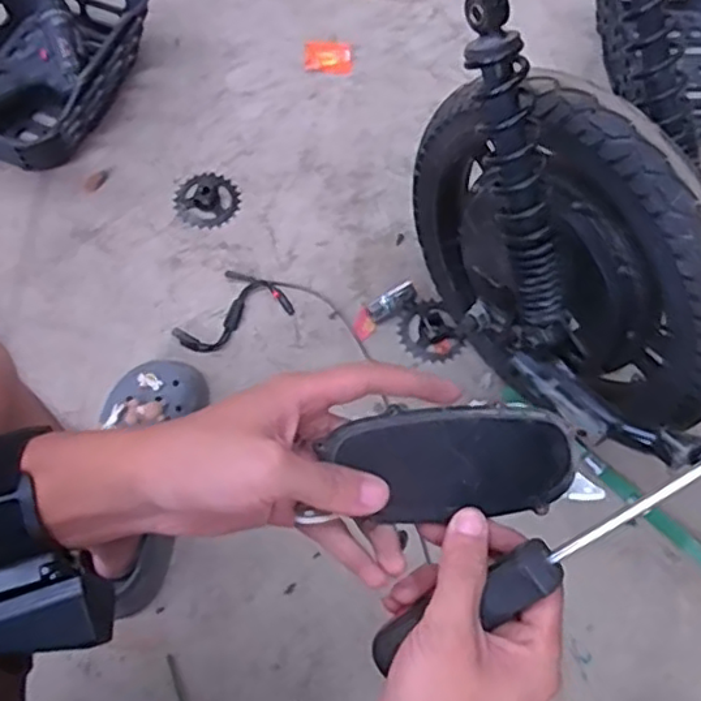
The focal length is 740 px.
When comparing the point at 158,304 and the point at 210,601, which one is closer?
the point at 210,601

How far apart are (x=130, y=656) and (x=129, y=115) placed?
722 mm

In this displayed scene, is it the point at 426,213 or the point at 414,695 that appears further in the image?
the point at 426,213

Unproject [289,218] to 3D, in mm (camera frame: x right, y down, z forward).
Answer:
(-84, -184, 1023)

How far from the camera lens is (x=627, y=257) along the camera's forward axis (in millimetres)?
640

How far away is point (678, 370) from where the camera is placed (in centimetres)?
64.1

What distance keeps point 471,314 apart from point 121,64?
2.109 feet

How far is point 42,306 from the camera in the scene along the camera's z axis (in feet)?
3.044

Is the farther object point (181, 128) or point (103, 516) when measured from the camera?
point (181, 128)

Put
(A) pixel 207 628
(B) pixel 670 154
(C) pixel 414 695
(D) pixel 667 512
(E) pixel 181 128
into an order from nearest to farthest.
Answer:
(C) pixel 414 695 < (B) pixel 670 154 < (A) pixel 207 628 < (D) pixel 667 512 < (E) pixel 181 128

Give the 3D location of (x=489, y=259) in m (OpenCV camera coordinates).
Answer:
(0.152, -0.099, 0.809)

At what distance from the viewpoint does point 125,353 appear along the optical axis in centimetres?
90.4

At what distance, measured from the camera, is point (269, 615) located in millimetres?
796

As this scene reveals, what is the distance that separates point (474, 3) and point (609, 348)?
34.3 centimetres

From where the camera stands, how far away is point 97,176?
3.289ft

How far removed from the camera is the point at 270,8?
1.158m

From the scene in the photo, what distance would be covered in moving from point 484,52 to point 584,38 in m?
0.810

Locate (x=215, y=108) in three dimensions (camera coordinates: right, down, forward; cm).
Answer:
(-19.7, -35.2, 107.4)

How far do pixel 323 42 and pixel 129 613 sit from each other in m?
0.861

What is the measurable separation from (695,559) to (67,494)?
78.9 centimetres

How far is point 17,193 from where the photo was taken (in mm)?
976

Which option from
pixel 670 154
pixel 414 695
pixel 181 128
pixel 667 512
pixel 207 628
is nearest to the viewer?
pixel 414 695

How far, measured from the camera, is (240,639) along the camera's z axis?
787mm
